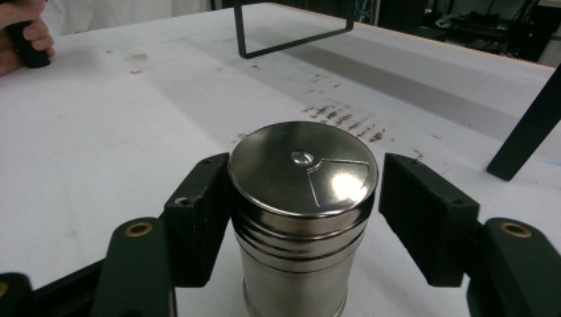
### Is a metal tin in the frame? (Y/N)
Y

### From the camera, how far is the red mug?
I don't see a red mug.

